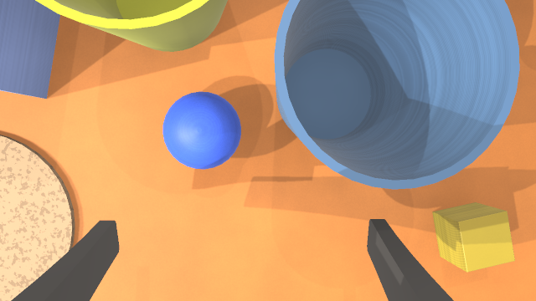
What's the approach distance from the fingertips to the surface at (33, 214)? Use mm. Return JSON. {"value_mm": 40}
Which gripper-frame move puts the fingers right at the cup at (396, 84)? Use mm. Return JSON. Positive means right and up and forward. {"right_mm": 76, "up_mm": 58, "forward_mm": 47}
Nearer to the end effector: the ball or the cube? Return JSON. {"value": "ball"}
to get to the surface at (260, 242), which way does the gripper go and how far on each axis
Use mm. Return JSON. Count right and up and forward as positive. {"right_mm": 7, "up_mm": -33, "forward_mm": 48}
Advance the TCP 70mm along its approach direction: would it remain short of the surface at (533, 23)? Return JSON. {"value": true}
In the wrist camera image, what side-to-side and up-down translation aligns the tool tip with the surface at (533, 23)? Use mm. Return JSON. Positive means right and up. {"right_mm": 173, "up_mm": 87}
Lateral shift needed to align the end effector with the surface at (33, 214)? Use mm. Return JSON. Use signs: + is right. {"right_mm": -115}
